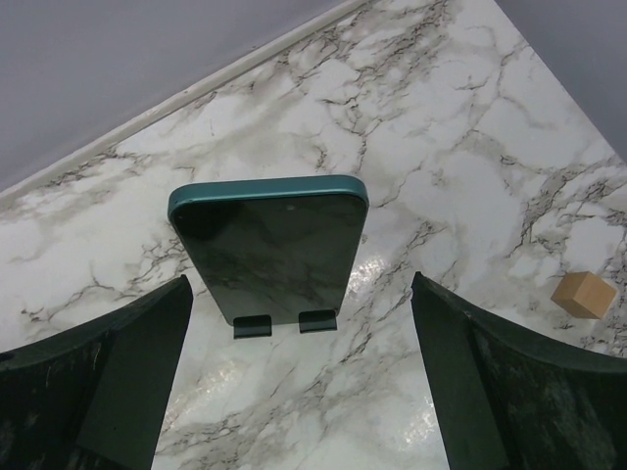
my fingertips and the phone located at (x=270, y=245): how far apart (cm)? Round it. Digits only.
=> 2
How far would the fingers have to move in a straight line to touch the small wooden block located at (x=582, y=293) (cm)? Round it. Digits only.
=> 23
